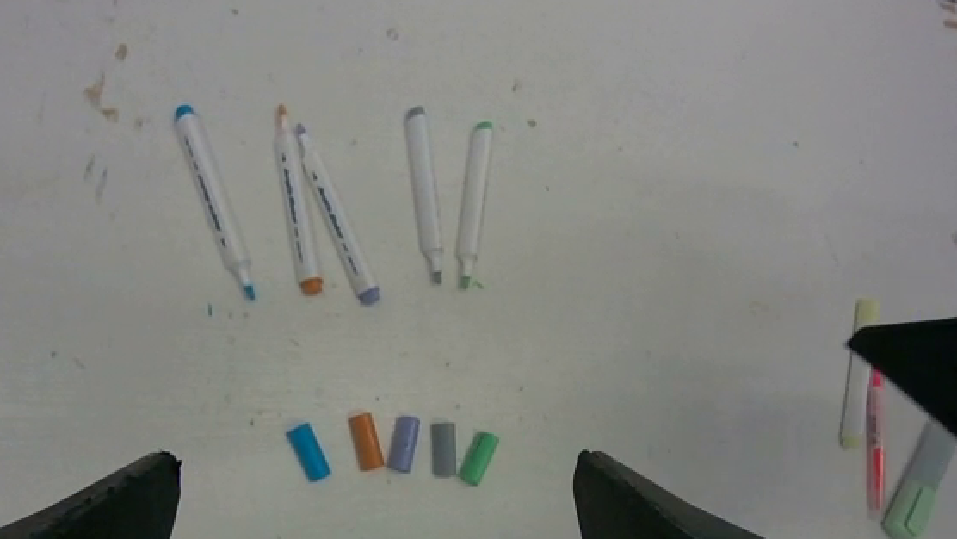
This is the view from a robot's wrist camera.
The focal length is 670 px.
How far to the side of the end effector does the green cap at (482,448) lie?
4.4 centimetres to the right
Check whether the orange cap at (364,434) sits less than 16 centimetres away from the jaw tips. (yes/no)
no
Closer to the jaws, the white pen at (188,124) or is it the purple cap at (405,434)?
the purple cap
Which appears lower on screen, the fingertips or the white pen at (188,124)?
the fingertips
